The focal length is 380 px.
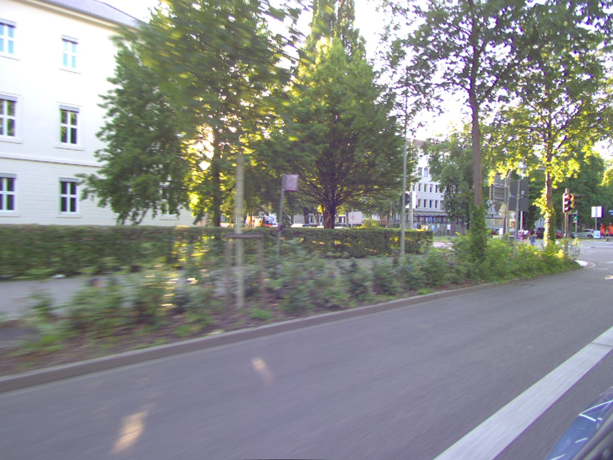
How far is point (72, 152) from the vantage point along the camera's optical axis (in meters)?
21.7

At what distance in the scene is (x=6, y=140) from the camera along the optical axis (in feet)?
64.5

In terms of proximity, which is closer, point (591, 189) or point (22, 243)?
point (22, 243)

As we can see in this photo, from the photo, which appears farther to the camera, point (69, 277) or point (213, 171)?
point (213, 171)

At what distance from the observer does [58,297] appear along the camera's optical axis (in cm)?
663

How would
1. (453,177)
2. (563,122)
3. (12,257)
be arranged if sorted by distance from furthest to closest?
1. (453,177)
2. (563,122)
3. (12,257)

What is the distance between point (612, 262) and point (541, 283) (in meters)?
9.30

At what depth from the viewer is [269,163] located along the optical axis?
526 inches

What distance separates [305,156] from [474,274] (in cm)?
708

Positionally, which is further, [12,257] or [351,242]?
[351,242]

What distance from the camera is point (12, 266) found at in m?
8.33

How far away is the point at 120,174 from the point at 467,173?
72335mm

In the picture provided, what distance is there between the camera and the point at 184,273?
19.6 ft

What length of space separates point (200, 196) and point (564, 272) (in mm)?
12902

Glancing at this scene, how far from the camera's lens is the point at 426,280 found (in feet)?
31.5

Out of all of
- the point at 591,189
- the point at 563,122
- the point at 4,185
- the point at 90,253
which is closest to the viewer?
the point at 90,253

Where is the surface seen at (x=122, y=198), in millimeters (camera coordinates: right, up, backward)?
(-6888, 1123, -13856)

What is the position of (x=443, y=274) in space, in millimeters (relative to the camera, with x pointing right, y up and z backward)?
(3727, -1163, -10588)

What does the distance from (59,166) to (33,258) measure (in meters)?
15.6

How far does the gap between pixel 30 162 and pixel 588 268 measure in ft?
88.6

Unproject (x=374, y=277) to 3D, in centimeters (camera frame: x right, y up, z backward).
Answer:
(145, -98, -830)

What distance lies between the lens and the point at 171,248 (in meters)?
11.6

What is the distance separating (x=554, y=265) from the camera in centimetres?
1380
